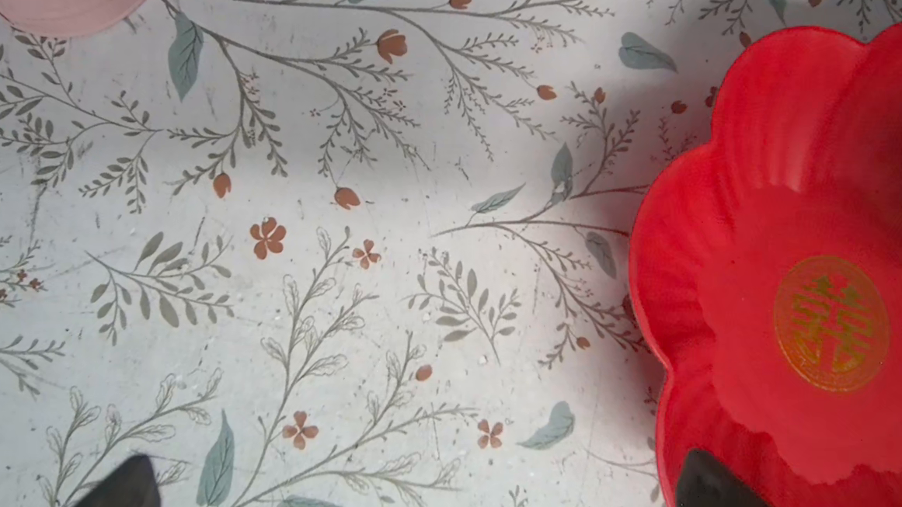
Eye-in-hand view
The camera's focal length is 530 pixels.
(1) Which side should I shove the gold emblem at (830, 320) from, right or left, so it slides out of the frame across the closer side edge?
Solution: left
(2) If someone slid the gold emblem at (830, 320) farther out on the gripper's same side, would it move right or left as seen by the camera?
Solution: right
